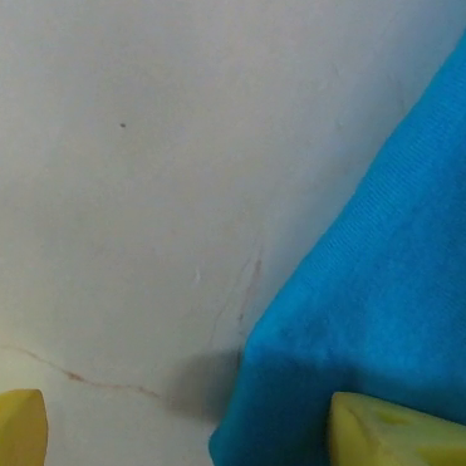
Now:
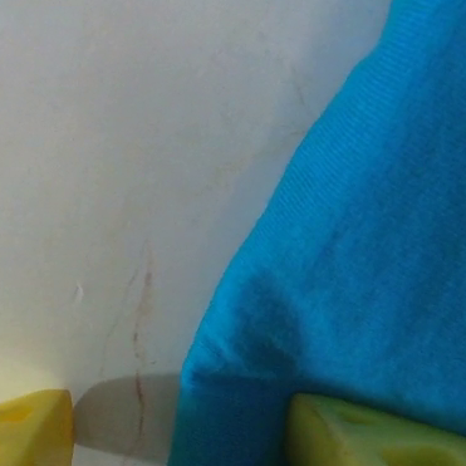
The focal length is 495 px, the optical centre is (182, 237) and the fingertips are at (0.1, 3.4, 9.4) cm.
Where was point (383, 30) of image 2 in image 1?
[462, 39]
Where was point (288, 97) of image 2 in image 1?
[388, 101]
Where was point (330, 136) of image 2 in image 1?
[416, 128]
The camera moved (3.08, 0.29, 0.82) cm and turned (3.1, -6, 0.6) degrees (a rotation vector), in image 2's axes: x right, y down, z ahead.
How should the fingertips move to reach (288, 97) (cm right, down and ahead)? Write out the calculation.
Same point in image 1: (388, 101)
Lens distortion: small
Without the rotation = (388, 101) rotated by (-3.1, 6, -0.6) degrees = (447, 121)
Shift in x = 447 - 288 = 159 px
Pixels from centre = 447 - 182 = 265 px
Depth = (focal length * move right - pixels from centre * move ahead) / shift = (495 * 3.08 - 265 * 0.82) / 159 = (1524.6 - 217.3) / 159 = 1307.3 / 159 = 8.2 cm
Right of the camera = (x - centre x) * depth / focal length = (288 - 182) * 8.2 / 495 = 1.8 cm
Down from the camera = (y - centre y) * depth / focal length = (97 - 237) * 8.2 / 495 = -2.3 cm
From the fingertips = (right, down, depth) - fingertips = (1.8, -2.3, 8.2) - (0.1, 3.4, 9.4) = (1.7, -5.7, -1.2) cm
Between the fingers? no
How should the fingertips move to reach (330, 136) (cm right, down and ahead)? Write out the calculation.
Same point in image 1: (416, 128)
Lens distortion: small
Without the rotation = (416, 128) rotated by (-3.1, 6, -0.6) degrees = (479, 148)
Shift in x = 479 - 330 = 149 px
Pixels from centre = 479 - 182 = 297 px
Depth = (focal length * move right - pixels from centre * move ahead) / shift = (495 * 3.08 - 297 * 0.82) / 149 = (1524.6 - 243.54) / 149 = 1281.06 / 149 = 8.6 cm
Right of the camera = (x - centre x) * depth / focal length = (330 - 182) * 8.6 / 495 = 2.6 cm
Down from the camera = (y - centre y) * depth / focal length = (136 - 237) * 8.6 / 495 = -1.8 cm
From the fingertips = (right, down, depth) - fingertips = (2.6, -1.8, 8.6) - (0.1, 3.4, 9.4) = (2.5, -5.2, -0.8) cm
Between the fingers? no
